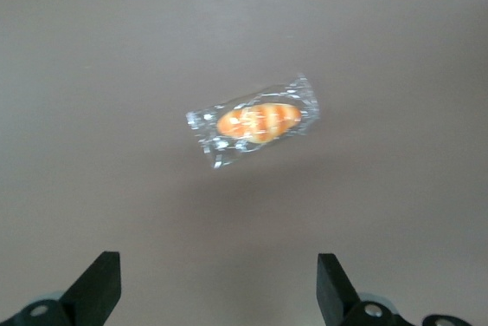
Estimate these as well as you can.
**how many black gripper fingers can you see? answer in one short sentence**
there are two black gripper fingers in view.

**In the approach direction, what's the distance between the fingertips and the roll at pixel (255, 121)? Answer in a sentence.**
The approach depth from the fingertips to the roll at pixel (255, 121) is about 37.7cm.

**How big is the sideways gap from the hand to the roll at pixel (255, 121), and which way? Answer in a sentence.**
Laterally, the roll at pixel (255, 121) lies away from the gripper tips by 3.7cm to the right.

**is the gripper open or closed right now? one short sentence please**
the gripper is open.

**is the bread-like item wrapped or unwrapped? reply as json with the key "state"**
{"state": "wrapped"}

**For alignment with the roll at pixel (255, 121), how much vertical motion in the tool frame does the gripper need? Answer in a sentence.**
Measured in the wrist cam image, the roll at pixel (255, 121)'s vertical distance from the end effector's aim line is 0.9cm up.

